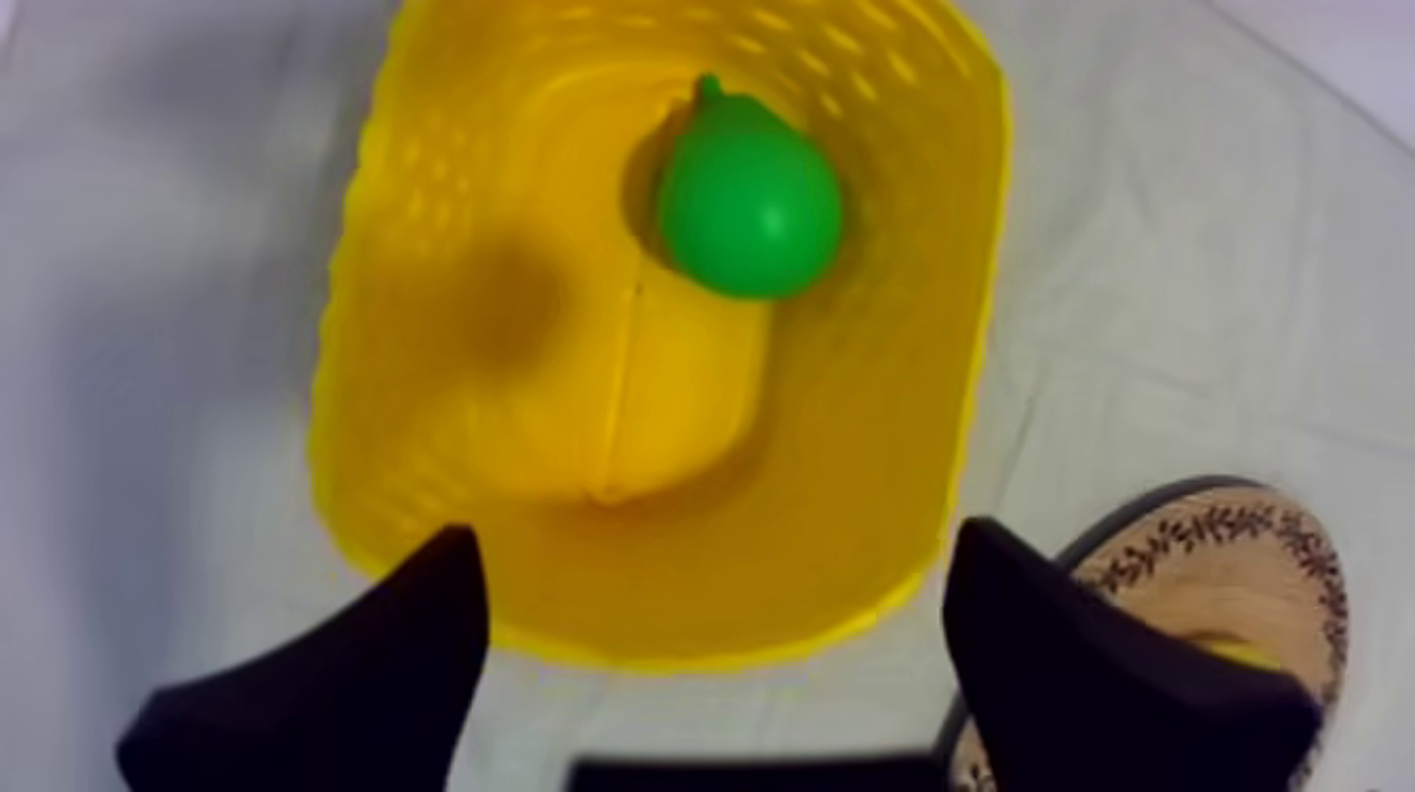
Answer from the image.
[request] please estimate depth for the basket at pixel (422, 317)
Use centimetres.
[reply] 26.7
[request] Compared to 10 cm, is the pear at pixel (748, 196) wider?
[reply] No
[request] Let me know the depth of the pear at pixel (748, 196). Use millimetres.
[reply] 263
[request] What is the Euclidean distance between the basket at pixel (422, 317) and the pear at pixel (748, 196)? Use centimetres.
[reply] 11.8
